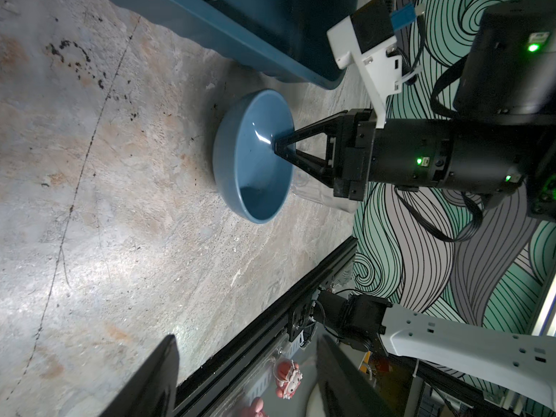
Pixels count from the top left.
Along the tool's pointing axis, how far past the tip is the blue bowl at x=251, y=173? About 194 millimeters, forward only.
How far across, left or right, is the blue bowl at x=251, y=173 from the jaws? Maybe 7 millimeters right.
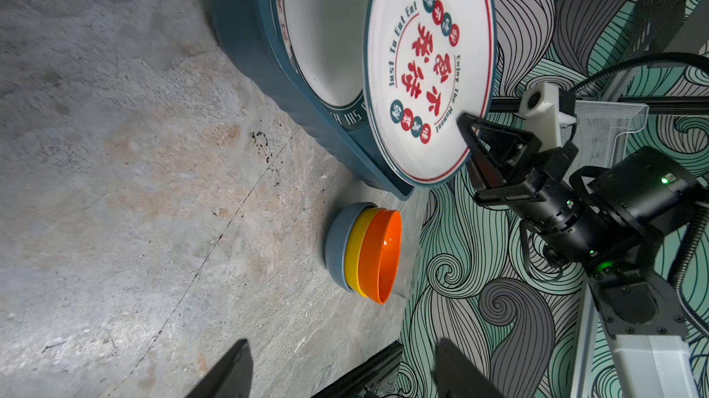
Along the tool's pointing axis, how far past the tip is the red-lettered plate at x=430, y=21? About 210 millimeters, forward only.
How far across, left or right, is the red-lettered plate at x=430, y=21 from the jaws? Maybe 79 millimeters right.
